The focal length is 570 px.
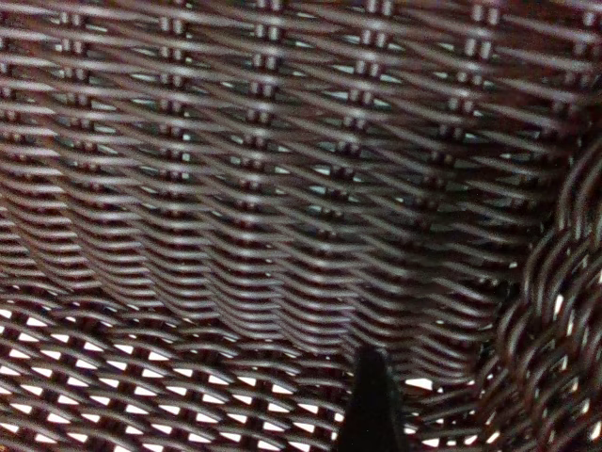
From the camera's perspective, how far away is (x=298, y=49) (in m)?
0.118

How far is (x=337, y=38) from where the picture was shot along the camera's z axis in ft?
0.378

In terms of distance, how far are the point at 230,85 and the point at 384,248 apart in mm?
52

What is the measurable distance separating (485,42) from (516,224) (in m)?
0.041

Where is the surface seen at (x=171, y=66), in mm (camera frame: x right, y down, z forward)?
(-27, -36, 126)

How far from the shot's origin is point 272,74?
122 mm

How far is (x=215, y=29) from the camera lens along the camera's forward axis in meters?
0.121

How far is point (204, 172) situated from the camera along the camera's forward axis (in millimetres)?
139

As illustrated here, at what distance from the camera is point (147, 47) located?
0.414ft

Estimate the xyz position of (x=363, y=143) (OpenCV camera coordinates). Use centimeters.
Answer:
(1.5, -1.9, 12.5)

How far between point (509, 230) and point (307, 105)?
0.053m

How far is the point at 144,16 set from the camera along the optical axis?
12.3cm

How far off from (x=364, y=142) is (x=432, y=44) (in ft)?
0.080

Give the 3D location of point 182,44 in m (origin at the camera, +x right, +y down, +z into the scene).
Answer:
(-0.024, -0.040, 0.123)

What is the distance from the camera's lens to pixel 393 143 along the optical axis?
0.406 ft

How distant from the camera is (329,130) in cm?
12.5

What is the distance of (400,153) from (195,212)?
0.179 ft
